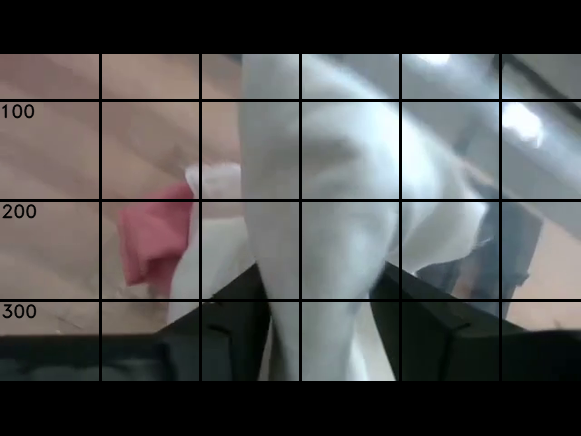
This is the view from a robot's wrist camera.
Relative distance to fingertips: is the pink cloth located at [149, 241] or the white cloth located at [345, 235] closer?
white cloth
